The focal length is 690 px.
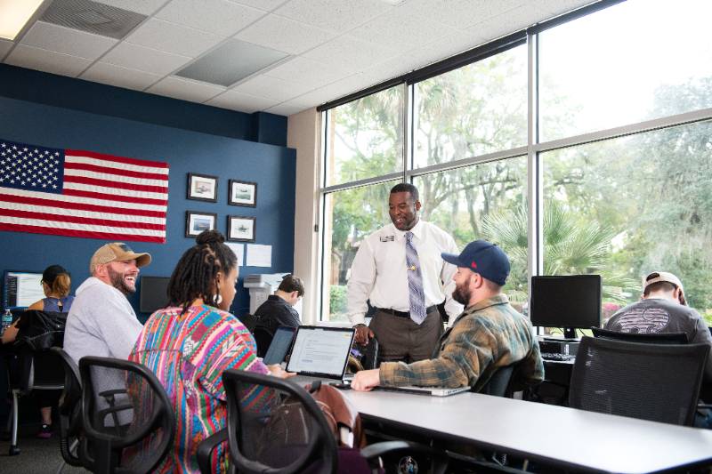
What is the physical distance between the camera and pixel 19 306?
592cm

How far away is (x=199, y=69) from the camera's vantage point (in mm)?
6375

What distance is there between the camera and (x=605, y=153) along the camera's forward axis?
15.8 ft

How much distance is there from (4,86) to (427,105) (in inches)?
153

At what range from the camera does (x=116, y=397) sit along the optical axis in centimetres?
218

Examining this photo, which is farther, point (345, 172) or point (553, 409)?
point (345, 172)

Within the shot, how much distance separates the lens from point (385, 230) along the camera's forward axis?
4141 mm

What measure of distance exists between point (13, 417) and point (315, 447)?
408 centimetres

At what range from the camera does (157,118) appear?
722cm

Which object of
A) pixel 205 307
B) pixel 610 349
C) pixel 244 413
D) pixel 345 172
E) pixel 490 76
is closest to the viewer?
pixel 244 413

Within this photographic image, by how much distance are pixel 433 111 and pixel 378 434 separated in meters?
4.25

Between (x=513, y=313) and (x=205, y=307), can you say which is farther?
(x=513, y=313)

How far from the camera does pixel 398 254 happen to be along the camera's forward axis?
4.04 m

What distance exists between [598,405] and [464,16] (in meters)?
3.36

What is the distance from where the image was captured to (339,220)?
7336 millimetres

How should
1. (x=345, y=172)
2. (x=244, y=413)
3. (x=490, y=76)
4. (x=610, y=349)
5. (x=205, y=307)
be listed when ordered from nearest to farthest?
(x=244, y=413) < (x=205, y=307) < (x=610, y=349) < (x=490, y=76) < (x=345, y=172)

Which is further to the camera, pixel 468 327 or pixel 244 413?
pixel 468 327

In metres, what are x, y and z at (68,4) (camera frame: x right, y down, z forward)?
(-2.07, -1.68, 4.98)

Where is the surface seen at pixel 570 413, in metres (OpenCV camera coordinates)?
(0.64, 0.53, 2.09)

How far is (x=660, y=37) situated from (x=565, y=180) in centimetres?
114

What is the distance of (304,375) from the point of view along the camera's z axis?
2.94m

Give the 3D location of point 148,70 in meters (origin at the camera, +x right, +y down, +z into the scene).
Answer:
(-1.93, -1.55, 6.44)

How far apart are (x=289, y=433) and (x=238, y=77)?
5421 mm
